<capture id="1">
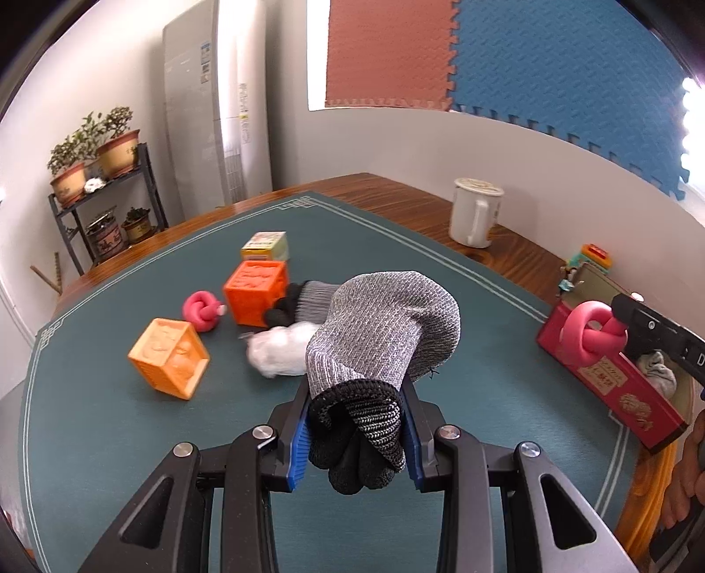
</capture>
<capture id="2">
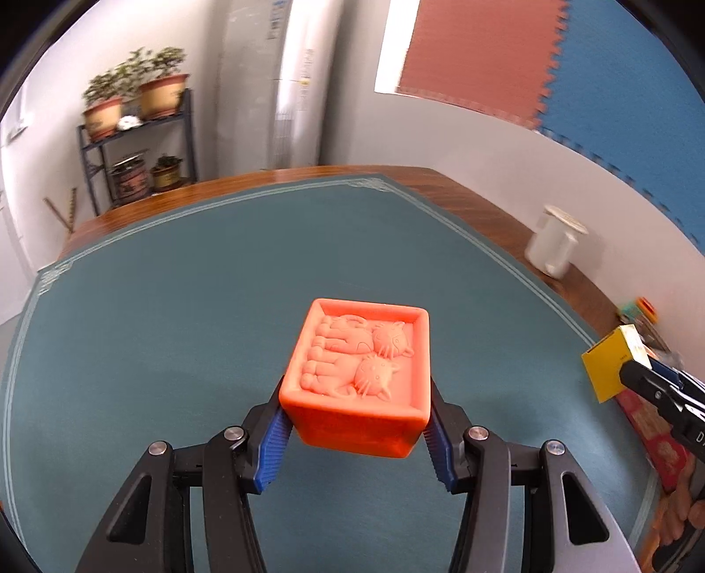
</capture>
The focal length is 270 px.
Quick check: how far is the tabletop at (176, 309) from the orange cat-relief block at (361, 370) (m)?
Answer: 0.227 meters
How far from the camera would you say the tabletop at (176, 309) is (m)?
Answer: 0.228 meters
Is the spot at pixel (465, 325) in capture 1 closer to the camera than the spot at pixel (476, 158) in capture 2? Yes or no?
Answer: yes
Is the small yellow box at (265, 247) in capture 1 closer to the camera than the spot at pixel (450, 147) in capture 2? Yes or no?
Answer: yes
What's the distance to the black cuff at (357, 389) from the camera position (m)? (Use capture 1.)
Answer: 0.091 meters
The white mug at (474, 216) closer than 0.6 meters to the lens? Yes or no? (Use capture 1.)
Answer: yes
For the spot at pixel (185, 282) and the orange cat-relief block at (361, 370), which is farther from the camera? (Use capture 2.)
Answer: the spot at pixel (185, 282)
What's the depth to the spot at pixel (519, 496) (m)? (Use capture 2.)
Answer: 0.140 meters
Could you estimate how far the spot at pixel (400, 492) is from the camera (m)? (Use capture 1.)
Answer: 0.161 meters
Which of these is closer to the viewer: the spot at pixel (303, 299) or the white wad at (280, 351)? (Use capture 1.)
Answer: the white wad at (280, 351)
